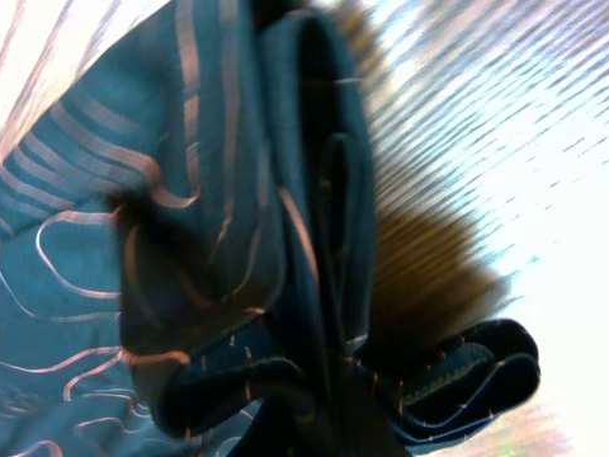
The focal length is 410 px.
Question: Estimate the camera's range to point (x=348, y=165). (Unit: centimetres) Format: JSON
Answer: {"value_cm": 11.0}

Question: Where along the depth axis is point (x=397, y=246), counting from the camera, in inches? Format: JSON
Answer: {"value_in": 5.0}

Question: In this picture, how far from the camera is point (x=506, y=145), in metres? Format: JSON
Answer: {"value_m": 0.103}

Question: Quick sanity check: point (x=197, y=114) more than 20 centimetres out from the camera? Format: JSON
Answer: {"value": false}

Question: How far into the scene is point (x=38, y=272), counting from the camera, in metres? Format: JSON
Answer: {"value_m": 0.158}

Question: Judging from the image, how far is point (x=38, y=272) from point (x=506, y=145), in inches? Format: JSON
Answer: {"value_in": 6.5}

